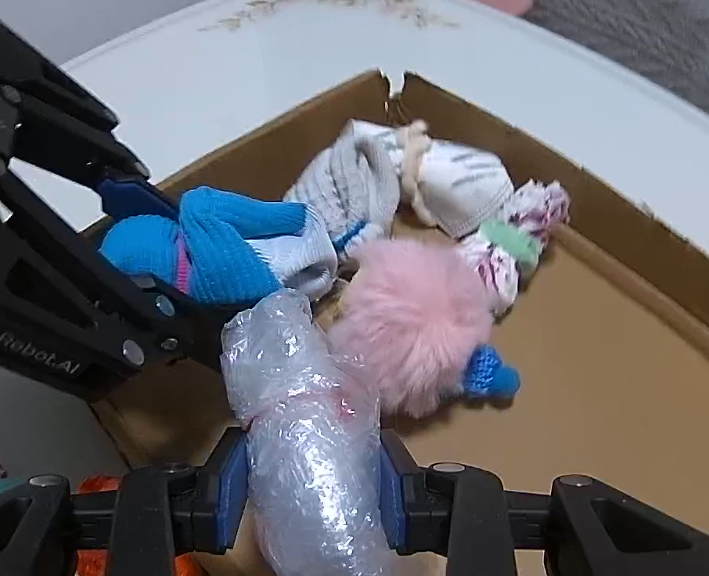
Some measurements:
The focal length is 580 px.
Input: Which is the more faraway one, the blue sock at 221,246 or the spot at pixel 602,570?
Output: The blue sock at 221,246
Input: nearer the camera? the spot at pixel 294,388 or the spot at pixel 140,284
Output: The spot at pixel 294,388
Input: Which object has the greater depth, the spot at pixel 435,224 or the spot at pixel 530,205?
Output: The spot at pixel 435,224
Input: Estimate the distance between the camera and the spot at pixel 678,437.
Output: 21.2 centimeters
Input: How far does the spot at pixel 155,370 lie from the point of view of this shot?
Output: 23.7 centimeters
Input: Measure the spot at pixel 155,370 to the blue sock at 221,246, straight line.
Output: 8.5 centimeters
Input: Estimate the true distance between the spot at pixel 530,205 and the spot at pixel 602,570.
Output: 19.9 centimeters
